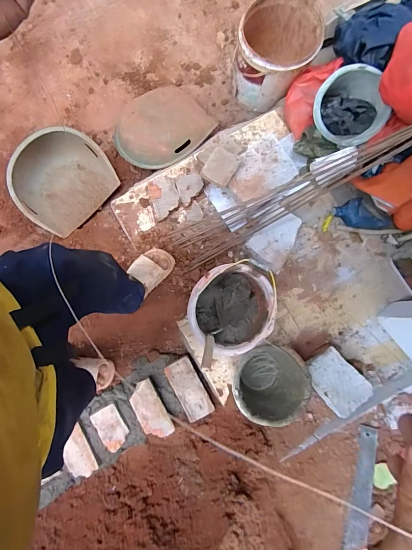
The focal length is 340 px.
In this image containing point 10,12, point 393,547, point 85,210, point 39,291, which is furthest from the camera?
point 85,210

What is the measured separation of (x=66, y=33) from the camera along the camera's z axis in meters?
1.492

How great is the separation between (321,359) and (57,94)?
1.618 meters

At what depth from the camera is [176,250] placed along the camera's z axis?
1301 millimetres

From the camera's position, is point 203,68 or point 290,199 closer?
point 290,199

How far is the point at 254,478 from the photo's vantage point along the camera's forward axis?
46.71 inches

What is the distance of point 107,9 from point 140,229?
115.8 cm

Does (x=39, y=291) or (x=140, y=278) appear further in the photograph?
(x=140, y=278)

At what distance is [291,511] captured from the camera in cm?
122.8

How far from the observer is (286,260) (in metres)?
1.363

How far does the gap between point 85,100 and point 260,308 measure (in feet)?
4.069

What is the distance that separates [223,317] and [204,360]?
197 millimetres

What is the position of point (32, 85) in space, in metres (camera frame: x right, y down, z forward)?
(-0.834, -0.916, 1.448)

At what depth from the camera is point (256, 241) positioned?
4.145 ft

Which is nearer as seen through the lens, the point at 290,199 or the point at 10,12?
the point at 10,12

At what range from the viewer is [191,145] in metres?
1.347

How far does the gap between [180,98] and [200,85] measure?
0.794ft

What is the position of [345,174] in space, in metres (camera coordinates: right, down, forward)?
(0.467, -0.350, 1.194)

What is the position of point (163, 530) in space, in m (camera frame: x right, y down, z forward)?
(-0.144, 0.806, 1.130)

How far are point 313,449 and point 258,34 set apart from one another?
1.647 meters

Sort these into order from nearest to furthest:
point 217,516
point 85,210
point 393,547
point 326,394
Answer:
point 393,547, point 217,516, point 326,394, point 85,210

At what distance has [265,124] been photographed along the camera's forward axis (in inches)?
56.10

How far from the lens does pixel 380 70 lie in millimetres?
1175
